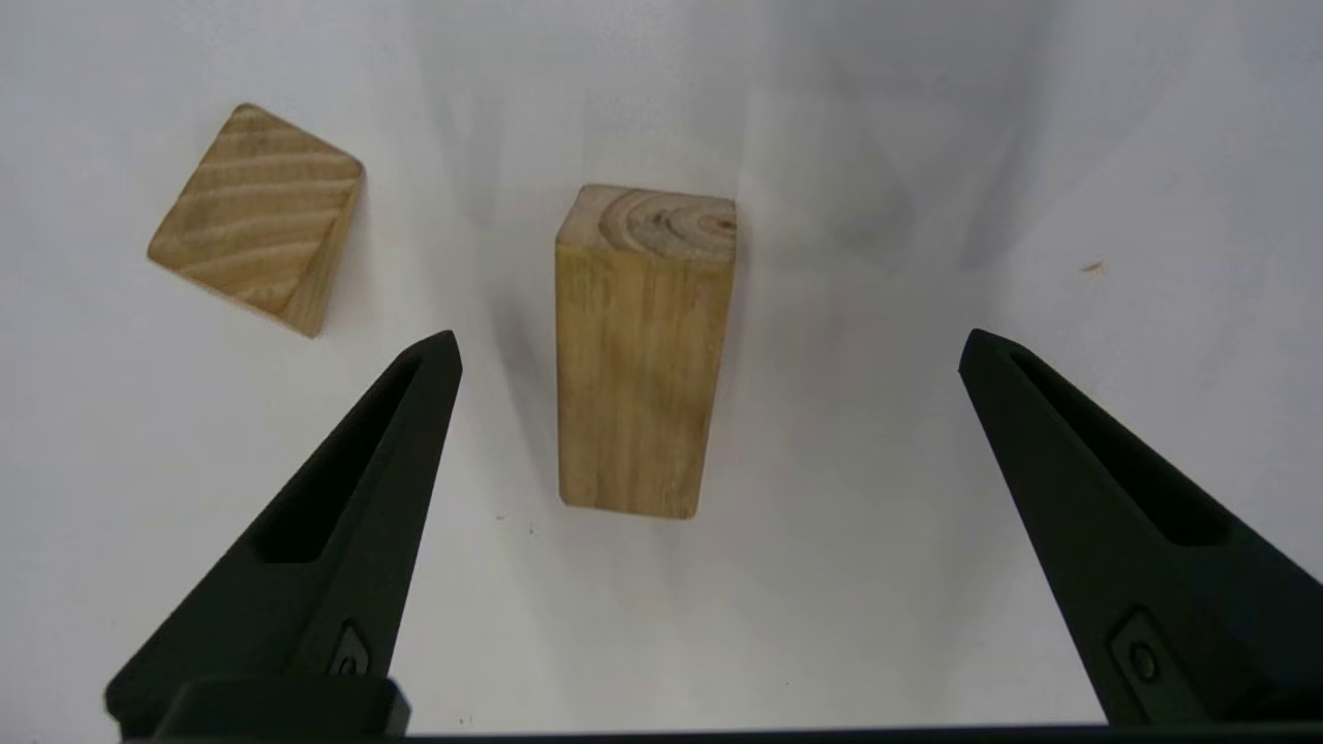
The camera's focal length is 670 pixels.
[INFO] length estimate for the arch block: 2.5 inches.
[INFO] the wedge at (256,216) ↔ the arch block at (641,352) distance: 3.1 inches.
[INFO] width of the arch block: 1.1 inches.
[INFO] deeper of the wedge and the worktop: The worktop.
